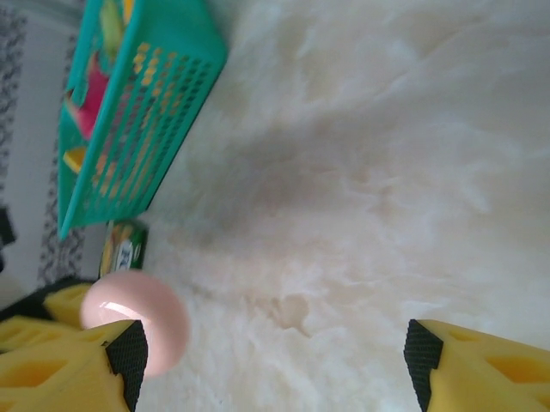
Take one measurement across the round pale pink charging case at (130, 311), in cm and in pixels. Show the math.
True size ≈ 4.7 cm
Edge pixels: (95, 283), (183, 352)
Size in the image = sqrt((183 - 95)^2 + (352 - 283)^2) = 112 px
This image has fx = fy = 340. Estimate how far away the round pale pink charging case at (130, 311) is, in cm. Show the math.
Depth = focal length * true size / size in the image = 340 * 4.7 / 112 = 14.3 cm
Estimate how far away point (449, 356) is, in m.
0.072
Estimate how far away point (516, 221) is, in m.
0.144
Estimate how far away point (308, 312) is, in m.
0.231
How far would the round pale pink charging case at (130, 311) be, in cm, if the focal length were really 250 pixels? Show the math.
Depth = focal length * true size / size in the image = 250 * 4.7 / 112 = 10.5 cm
